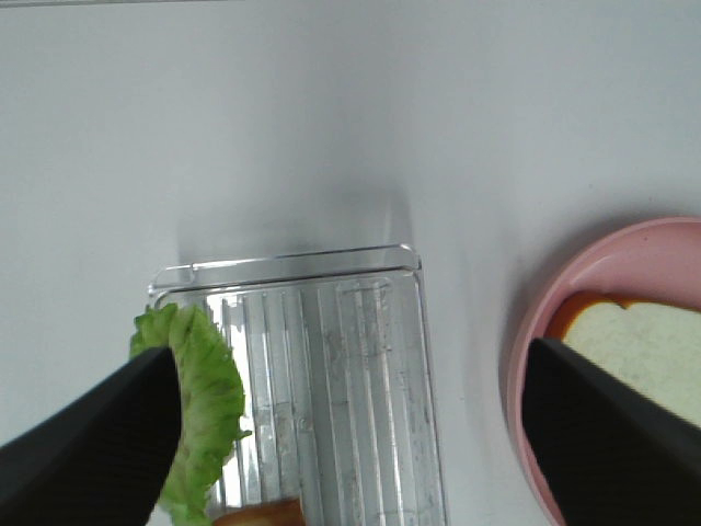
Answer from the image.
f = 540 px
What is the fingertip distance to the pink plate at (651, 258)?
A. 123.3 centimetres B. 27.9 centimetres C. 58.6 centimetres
B
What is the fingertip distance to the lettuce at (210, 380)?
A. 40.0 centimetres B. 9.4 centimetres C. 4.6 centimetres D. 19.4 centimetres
D
